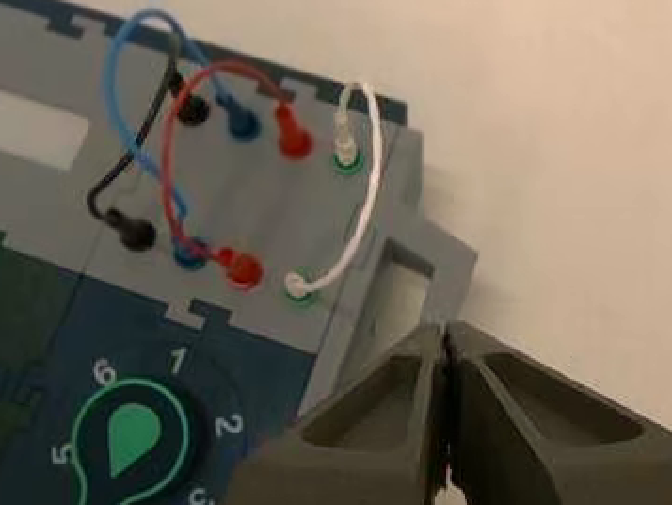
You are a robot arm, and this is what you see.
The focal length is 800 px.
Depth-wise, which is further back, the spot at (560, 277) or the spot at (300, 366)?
The spot at (560, 277)
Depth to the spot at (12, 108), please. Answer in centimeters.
34.8 cm
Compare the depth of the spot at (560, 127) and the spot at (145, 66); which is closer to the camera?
The spot at (145, 66)
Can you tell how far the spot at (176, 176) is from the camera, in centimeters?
33.3 cm
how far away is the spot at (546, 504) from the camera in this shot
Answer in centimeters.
8.0 cm
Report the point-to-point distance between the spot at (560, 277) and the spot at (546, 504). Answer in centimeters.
32.6 cm
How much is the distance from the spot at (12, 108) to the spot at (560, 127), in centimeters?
26.3 cm
